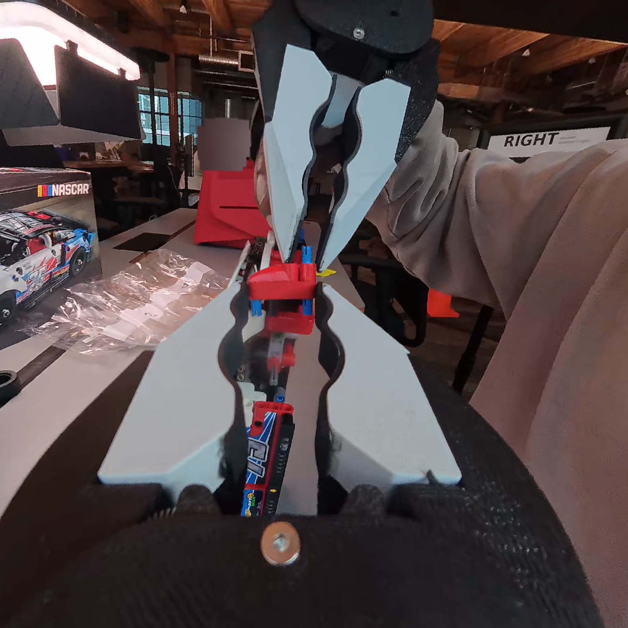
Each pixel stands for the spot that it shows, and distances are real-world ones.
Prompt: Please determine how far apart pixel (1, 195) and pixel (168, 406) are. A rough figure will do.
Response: 57 cm

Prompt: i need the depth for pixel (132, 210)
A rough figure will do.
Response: 138 cm

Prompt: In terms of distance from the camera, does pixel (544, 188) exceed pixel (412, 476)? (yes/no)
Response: Yes

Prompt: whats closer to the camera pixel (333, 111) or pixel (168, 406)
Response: Pixel (168, 406)

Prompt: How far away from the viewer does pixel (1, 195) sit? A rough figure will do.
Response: 43 cm

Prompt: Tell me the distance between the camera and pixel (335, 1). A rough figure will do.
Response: 16 cm

